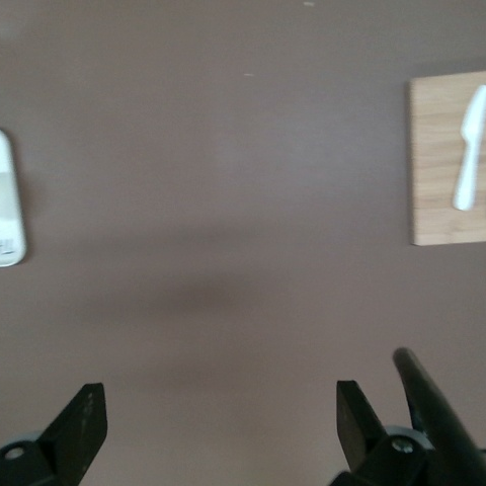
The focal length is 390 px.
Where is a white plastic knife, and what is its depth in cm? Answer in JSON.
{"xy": [472, 127], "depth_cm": 54.2}
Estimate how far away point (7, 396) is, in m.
0.679
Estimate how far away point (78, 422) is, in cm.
12.4
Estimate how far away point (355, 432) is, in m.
0.121
